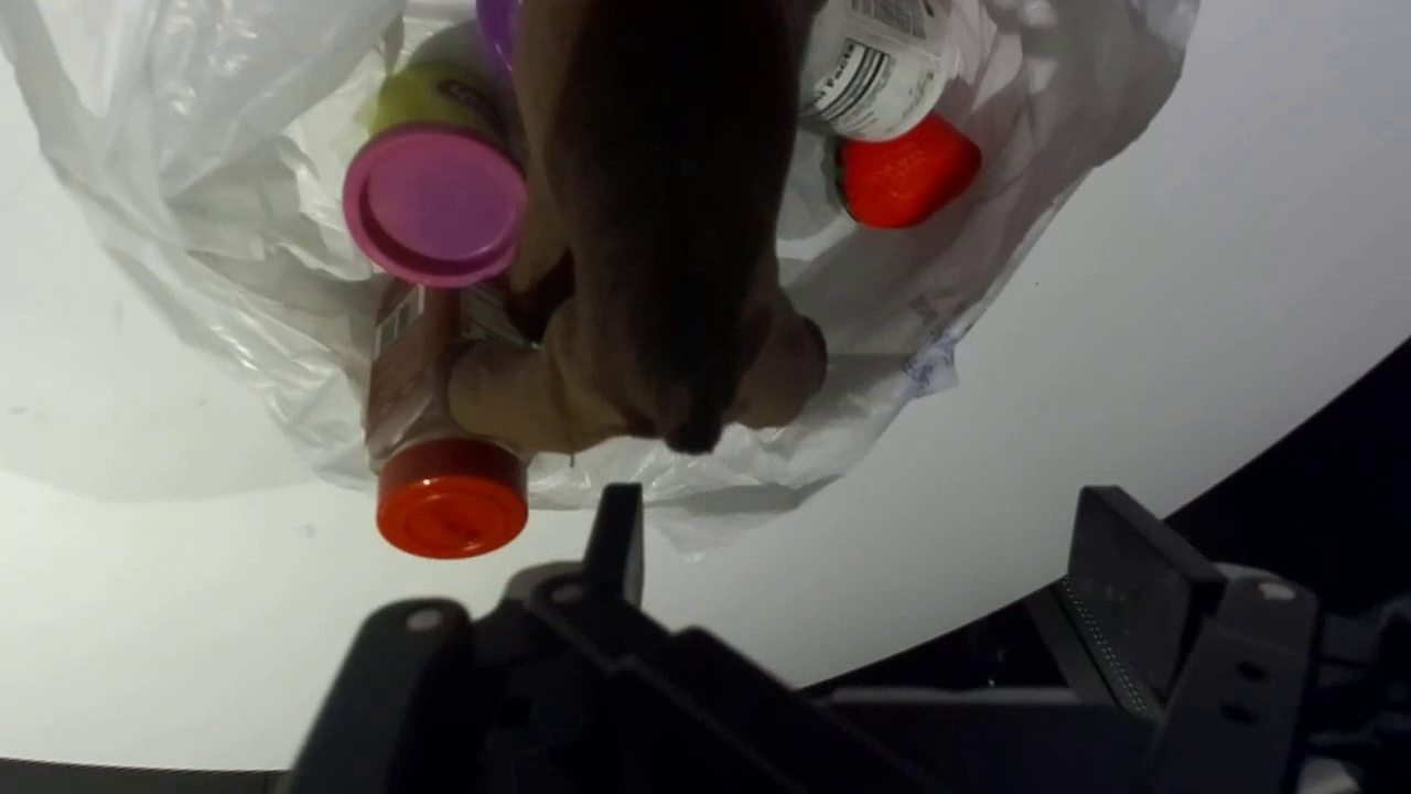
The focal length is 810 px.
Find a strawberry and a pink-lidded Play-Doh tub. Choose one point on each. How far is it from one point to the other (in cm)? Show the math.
Strawberry: at (909, 171), depth: about 26.9 cm
Pink-lidded Play-Doh tub: at (435, 204), depth: about 22.6 cm
Difference across the image: about 14.5 cm
Depth difference = 26.9 - 22.6 = 4.3 cm
Distance = sqrt(difference across the image^2 + depth difference^2) = sqrt(14.5^2 + 4.3^2) = 15.1 cm
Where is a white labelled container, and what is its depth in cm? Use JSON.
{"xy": [883, 73], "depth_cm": 22.8}
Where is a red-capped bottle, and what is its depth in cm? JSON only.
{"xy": [452, 514], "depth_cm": 23.8}
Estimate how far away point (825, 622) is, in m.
0.617
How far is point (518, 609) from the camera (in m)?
0.117
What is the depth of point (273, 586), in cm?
42.5
